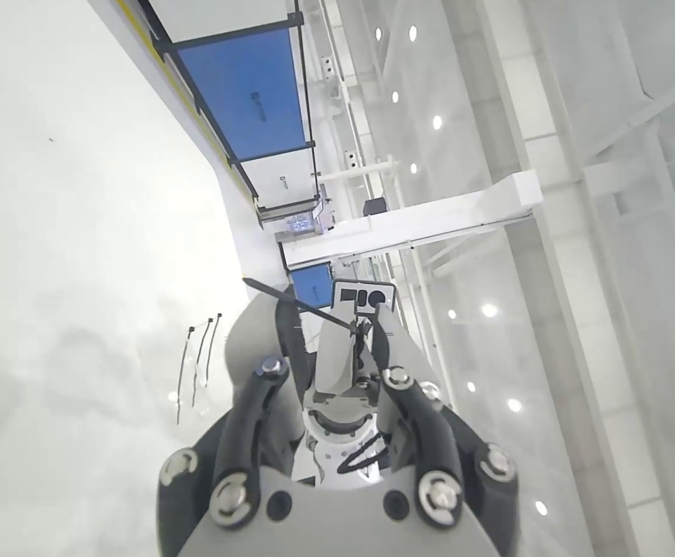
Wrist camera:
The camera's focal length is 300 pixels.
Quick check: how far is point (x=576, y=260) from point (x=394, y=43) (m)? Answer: 3.73 metres
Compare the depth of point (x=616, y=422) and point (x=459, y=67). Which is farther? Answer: point (x=459, y=67)
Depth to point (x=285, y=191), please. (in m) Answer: 3.39 metres
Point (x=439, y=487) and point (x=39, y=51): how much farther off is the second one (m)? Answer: 0.17 metres
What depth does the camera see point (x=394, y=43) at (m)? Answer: 4.15 metres
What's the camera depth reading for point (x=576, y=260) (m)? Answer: 2.56 metres
